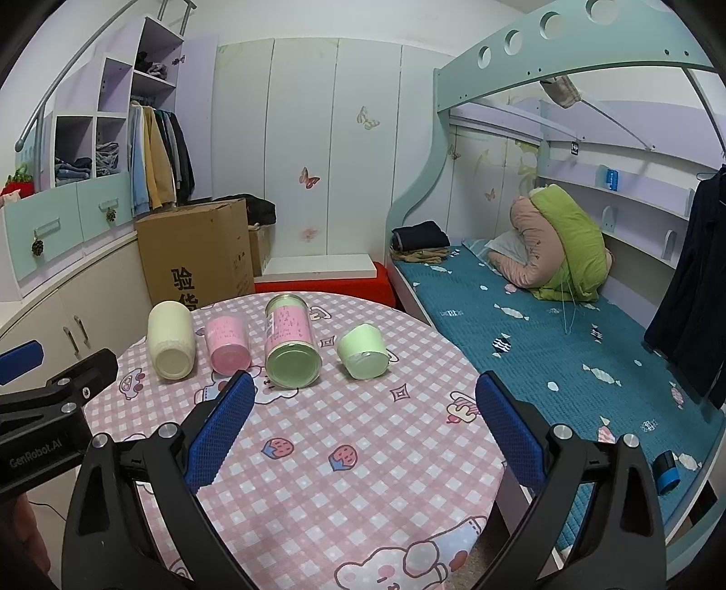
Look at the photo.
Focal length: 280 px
**If the arm reached for the image centre instead of the cardboard box seen at 195,250, which way would it need to shift to reach the cardboard box seen at 195,250, left or right?
Options: left | right**
left

**After the wrist spins the camera 360 degrees about its viewing axis, where does the cardboard box seen at 195,250 appear, right or left?
Options: right | left**
left

